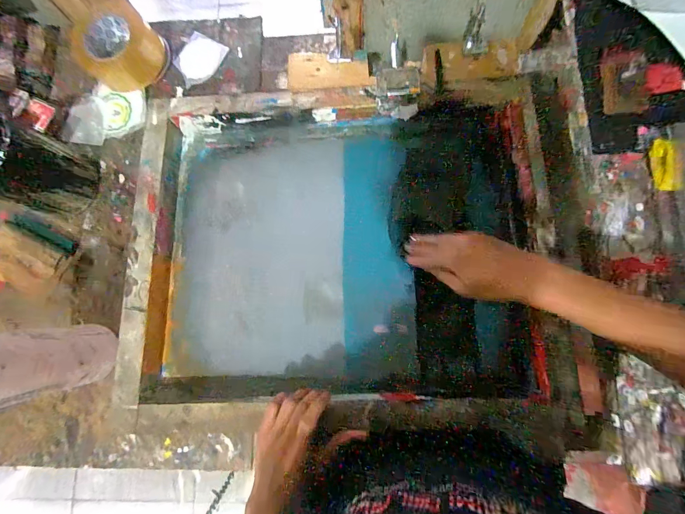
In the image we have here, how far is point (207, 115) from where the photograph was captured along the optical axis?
50.6 cm

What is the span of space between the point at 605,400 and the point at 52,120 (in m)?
0.94

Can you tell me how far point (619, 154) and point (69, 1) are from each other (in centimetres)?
87.9

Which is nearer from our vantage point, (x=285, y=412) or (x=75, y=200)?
(x=285, y=412)

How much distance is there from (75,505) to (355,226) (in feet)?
4.21

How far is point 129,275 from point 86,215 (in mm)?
170

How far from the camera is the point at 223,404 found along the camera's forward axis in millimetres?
412

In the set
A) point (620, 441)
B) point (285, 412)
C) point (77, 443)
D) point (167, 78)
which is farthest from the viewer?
point (167, 78)

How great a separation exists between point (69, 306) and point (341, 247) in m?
0.43

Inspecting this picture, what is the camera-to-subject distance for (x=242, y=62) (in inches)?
22.08

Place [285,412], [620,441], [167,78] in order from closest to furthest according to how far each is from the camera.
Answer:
[285,412] → [620,441] → [167,78]

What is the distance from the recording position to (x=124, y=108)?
0.56 metres

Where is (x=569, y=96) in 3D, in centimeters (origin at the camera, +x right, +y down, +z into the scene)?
(34.7, -24.6, 51.4)

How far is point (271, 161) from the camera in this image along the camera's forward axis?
0.52 meters

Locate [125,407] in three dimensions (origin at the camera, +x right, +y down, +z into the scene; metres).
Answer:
(-0.267, 0.186, 0.413)

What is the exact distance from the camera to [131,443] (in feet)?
1.57

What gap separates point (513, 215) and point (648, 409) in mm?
310

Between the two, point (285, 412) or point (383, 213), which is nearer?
point (285, 412)

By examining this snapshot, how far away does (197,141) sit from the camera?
53.7 centimetres

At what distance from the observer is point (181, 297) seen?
0.48 metres

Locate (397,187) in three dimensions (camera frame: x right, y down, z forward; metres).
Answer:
(0.082, -0.104, 0.502)

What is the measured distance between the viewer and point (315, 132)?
53.1cm

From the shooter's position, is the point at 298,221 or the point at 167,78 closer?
the point at 298,221
